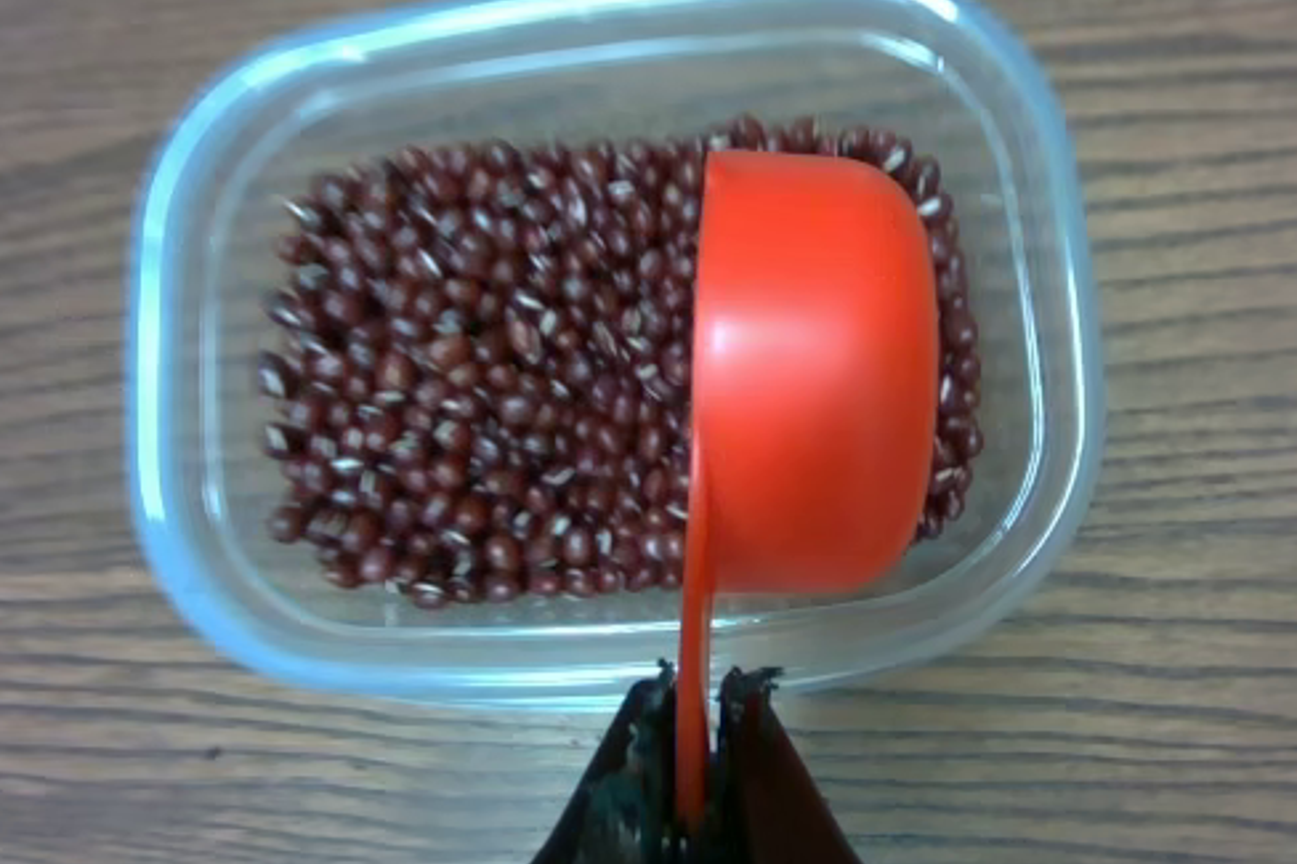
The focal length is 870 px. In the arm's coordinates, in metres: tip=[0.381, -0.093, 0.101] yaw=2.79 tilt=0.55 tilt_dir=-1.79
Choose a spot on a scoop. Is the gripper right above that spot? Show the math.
Scoop: pixel (817, 307)
Where the gripper would land: (755, 620)
Gap right in the picture ≈ 0.011 m
Gap up in the picture ≈ 0.047 m
Picture right, in the arm's axes = (cos(yaw), sin(yaw)) = (cos(2.79), sin(2.79)) = (-0.939, 0.344)
Picture up, in the arm's axes = (-sin(yaw), cos(yaw)) = (-0.344, -0.939)
Move = gap right × picture right + gap up × picture up = 0.011 × (-0.939, 0.344) + 0.047 × (-0.344, -0.939) = (-0.026, -0.040) m
Target = tip + move = (0.381, -0.093) + (-0.026, -0.040) = (0.355, -0.133) m
Distance to move = √((-0.026)² + (-0.040)²) = 0.048 m
Lined up (within 0.02 m)? 0.048 ≥ 0.02, so no
